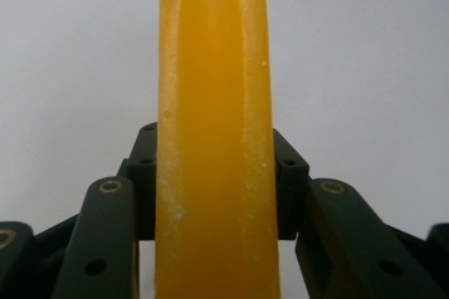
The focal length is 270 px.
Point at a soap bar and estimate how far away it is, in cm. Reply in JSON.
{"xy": [216, 260], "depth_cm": 7.0}
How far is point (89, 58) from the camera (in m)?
0.18
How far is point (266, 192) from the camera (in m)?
0.07
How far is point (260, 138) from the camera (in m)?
0.08
